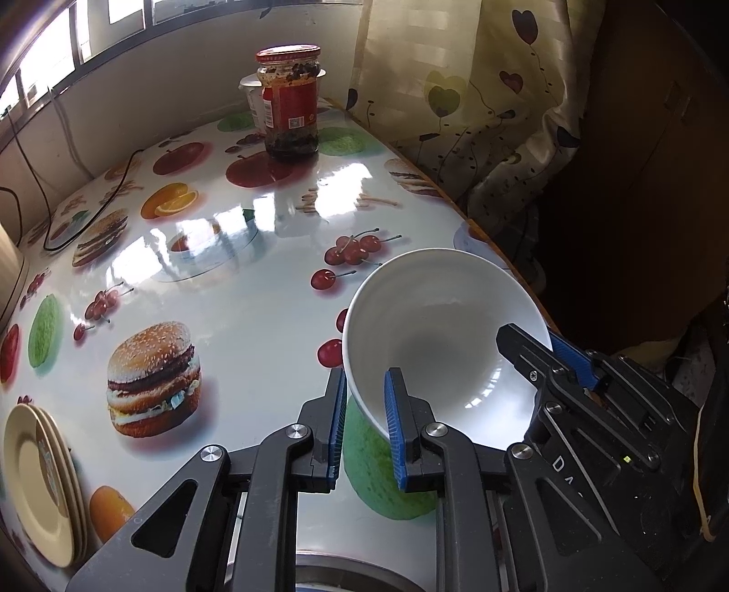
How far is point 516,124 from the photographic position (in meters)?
0.359

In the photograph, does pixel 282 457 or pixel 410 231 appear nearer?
pixel 282 457

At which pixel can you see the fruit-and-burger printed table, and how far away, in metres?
[255,319], 0.186 metres

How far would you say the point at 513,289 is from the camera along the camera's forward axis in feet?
0.467

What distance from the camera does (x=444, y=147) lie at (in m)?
0.386

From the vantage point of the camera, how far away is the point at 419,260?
14.3cm

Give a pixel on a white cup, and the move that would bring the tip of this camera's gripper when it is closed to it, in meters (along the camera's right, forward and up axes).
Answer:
[251, 98], offset (-0.143, 0.136, 0.302)

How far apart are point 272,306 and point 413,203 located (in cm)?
16.5

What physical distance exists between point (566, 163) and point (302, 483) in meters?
0.549

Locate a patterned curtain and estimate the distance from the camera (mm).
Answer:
(479, 114), 340 mm

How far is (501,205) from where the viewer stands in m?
0.414

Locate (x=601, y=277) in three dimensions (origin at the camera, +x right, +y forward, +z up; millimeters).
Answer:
(681, 580, 81)

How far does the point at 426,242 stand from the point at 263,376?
0.550 ft

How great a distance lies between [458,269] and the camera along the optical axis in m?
0.148

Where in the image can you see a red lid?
(289, 53)

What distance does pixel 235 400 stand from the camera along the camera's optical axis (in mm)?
157

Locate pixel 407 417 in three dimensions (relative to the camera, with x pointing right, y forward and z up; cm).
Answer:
(1.4, 8.5, -3.6)

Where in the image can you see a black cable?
[100,210]

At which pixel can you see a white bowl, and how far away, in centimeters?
(438, 328), 15.8 centimeters

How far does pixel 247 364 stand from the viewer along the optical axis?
170mm

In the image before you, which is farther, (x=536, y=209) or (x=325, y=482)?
(x=536, y=209)

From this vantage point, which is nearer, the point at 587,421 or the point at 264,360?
the point at 587,421

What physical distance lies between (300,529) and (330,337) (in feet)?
0.417
